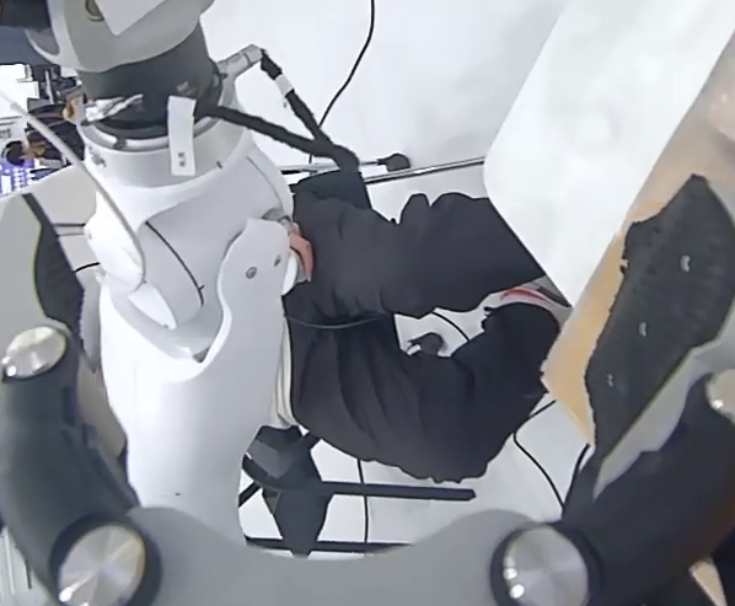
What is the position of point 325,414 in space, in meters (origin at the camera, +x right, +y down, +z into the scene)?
(-0.075, 0.171, 0.956)

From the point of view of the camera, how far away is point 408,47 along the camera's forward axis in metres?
1.49

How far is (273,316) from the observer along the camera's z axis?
0.34 m

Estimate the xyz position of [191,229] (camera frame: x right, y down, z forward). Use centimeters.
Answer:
(-8.9, -3.4, 28.4)

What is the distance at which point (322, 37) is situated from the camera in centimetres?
184.7

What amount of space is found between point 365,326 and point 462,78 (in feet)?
2.38

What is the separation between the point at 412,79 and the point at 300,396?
934 mm

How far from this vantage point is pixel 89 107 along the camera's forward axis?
0.23 meters

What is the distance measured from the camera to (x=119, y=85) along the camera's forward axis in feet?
0.72

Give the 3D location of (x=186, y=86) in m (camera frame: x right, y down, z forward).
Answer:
(-0.079, -0.089, 0.234)

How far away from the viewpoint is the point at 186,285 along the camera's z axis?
0.30 meters

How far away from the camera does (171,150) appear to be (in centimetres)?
22.9

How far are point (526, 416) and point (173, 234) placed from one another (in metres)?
0.74

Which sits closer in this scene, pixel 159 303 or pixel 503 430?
pixel 159 303

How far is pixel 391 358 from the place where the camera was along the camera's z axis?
3.029ft

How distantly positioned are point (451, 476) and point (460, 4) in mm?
1008

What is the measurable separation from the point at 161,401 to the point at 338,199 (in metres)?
0.59

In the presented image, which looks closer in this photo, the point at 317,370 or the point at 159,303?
the point at 159,303

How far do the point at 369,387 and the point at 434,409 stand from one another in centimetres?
10.2

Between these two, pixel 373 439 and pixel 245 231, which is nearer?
pixel 245 231

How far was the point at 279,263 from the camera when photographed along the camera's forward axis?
1.052 ft
